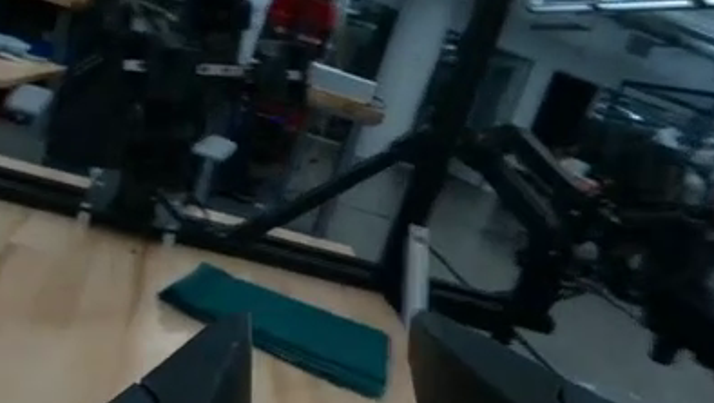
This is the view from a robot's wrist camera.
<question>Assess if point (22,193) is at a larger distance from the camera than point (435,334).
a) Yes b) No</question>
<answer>a</answer>
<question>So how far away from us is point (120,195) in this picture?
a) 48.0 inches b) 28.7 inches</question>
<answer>b</answer>
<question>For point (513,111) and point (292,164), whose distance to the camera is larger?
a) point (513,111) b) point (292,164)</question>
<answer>a</answer>
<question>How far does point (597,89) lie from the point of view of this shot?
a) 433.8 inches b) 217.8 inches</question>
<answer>b</answer>
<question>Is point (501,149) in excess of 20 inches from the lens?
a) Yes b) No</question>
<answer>a</answer>
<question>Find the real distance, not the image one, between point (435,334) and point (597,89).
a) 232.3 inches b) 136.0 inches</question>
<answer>a</answer>
